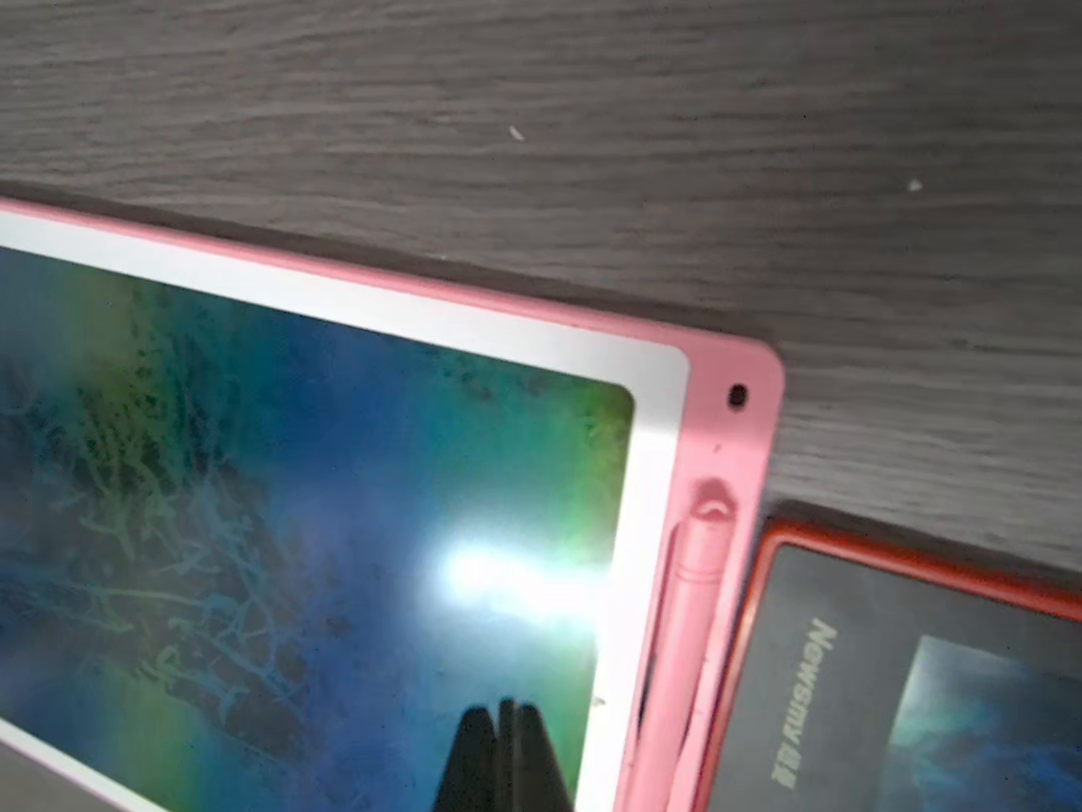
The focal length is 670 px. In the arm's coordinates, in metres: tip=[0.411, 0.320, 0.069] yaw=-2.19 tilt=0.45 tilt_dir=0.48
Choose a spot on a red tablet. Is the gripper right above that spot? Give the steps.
Red tablet: at (1001, 762)
Spot straight below the gripper: (618, 557)
Gap right in the image: about 0.070 m
Gap up in the image: about -0.023 m
Image right, in the arm's axes = (cos(yaw), sin(yaw)) = (cos(-2.19), sin(-2.19)) = (-0.580, -0.814)
Image up, in the arm's axes = (-sin(yaw), cos(yaw)) = (0.814, -0.580)
Move = gap right * image right + gap up * image up = 0.070 * (-0.580, -0.814) + (-0.023) * (0.814, -0.580) = (-0.059, -0.044) m
Goal = tip + move = (0.411, 0.320) + (-0.059, -0.044) = (0.352, 0.276) m
Distance to move = sqrt((-0.059)^2 + (-0.044)^2) = 0.074 m
Lined up (within 0.02 m)? 0.074 >= 0.02, so no
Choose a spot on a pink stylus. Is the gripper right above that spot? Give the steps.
Pink stylus: at (700, 544)
Spot straight below the gripper: (618, 557)
Gap right in the image: about 0.016 m
Gap up in the image: about 0.007 m
Image right, in the arm's axes = (cos(yaw), sin(yaw)) = (cos(-2.19), sin(-2.19)) = (-0.580, -0.814)
Image up, in the arm's axes = (-sin(yaw), cos(yaw)) = (0.814, -0.580)
Move = gap right * image right + gap up * image up = 0.016 * (-0.580, -0.814) + 0.007 * (0.814, -0.580) = (-0.004, -0.017) m
Goal = tip + move = (0.411, 0.320) + (-0.004, -0.017) = (0.407, 0.303) m
Distance to move = sqrt((-0.004)^2 + (-0.017)^2) = 0.017 m
Lined up (within 0.02 m)? 0.017 < 0.02, so yes
